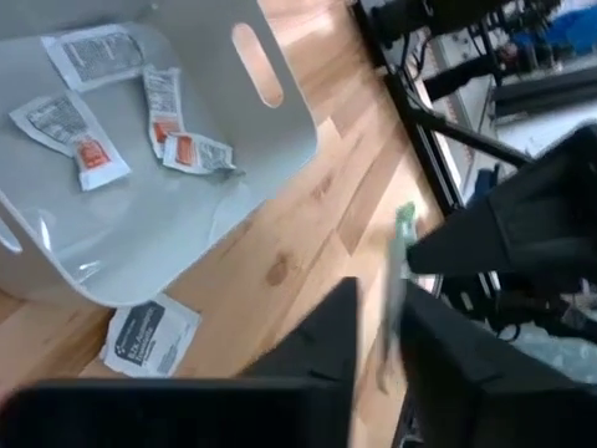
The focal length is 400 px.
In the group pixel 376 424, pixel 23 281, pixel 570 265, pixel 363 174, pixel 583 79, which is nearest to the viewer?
pixel 570 265

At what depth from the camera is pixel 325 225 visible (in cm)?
41.9

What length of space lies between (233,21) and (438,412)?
0.274 meters

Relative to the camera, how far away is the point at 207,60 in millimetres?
295

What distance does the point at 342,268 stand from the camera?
430 millimetres

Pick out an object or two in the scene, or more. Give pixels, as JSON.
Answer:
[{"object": "strip", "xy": [397, 269]}]

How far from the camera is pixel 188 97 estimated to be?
30.2cm

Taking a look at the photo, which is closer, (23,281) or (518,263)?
(518,263)

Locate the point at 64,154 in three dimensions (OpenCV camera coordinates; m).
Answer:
(-0.126, -0.037, 0.230)

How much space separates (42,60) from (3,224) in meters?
0.119

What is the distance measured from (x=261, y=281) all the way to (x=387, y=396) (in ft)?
0.753

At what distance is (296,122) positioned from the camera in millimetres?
290

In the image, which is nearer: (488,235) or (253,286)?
(488,235)

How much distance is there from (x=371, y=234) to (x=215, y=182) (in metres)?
0.244

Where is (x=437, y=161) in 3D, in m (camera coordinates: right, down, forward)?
(0.246, -0.111, 0.693)

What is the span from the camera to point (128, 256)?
24.5 centimetres

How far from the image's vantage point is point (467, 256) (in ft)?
0.485

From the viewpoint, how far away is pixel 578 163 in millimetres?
136
